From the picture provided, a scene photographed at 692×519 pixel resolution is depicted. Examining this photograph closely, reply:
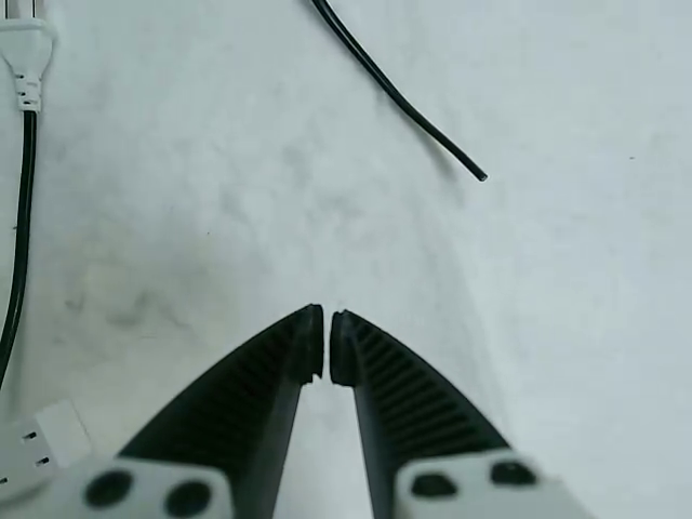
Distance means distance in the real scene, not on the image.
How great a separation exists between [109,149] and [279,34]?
0.092m

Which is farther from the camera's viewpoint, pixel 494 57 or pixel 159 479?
pixel 494 57

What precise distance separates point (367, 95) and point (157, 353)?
14.9cm

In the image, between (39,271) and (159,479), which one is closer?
(159,479)

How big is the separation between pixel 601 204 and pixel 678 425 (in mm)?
98

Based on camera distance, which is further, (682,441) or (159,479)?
(682,441)

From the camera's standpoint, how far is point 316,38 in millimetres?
214

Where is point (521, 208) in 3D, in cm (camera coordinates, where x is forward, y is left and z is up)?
(20.8, -7.7, 1.9)

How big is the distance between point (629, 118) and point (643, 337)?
91mm

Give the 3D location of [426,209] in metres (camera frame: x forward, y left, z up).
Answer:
(0.212, -0.037, 0.019)

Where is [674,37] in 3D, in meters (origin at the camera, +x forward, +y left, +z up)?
(0.201, -0.137, 0.089)

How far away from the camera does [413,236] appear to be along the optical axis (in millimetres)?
213

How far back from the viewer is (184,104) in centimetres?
22.0

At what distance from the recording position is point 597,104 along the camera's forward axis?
0.671ft

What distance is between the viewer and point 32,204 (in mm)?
227

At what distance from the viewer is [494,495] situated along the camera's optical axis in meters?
0.072

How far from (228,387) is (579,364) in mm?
164

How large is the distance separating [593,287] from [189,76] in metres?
0.196

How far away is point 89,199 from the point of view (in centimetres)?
22.5

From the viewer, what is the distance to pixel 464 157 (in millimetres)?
204

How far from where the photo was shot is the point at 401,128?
8.35 inches
